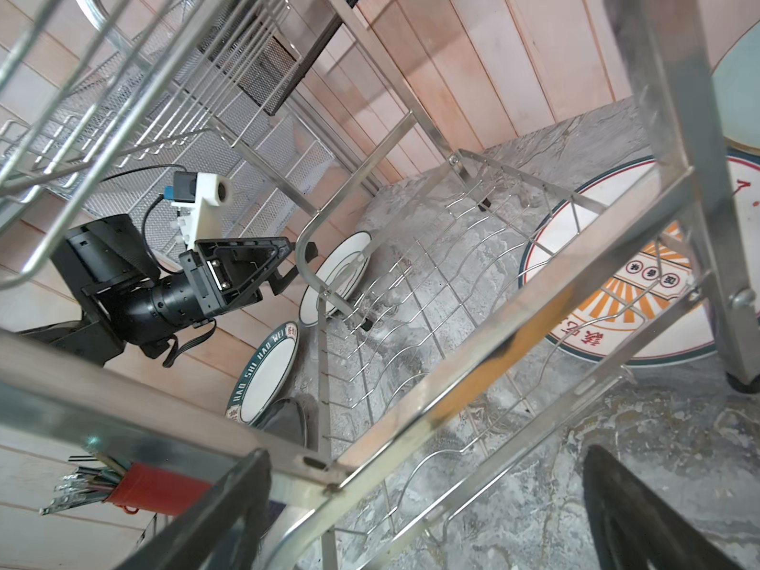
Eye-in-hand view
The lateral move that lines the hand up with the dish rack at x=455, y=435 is 1 inch right.
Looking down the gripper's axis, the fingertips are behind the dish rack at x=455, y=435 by 5 inches.
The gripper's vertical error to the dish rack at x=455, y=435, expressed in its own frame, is 6 inches down.
